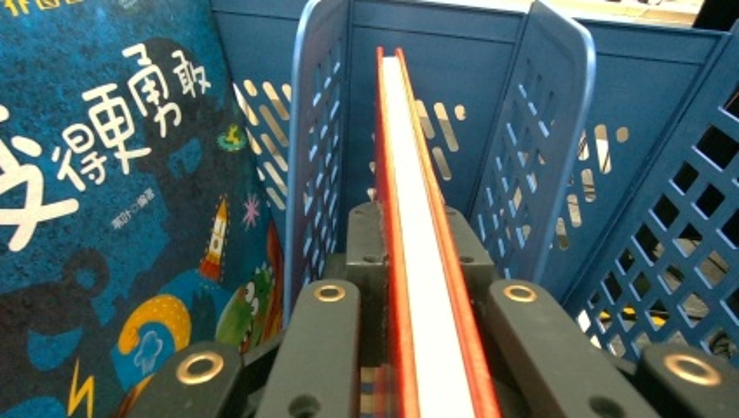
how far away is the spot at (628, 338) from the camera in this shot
Roughly 19.6 centimetres from the viewpoint.
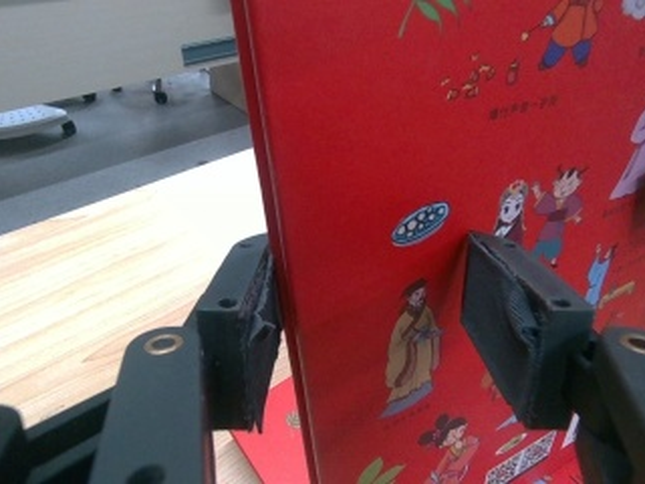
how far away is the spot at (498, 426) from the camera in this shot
Roughly 16.7 centimetres from the viewpoint.
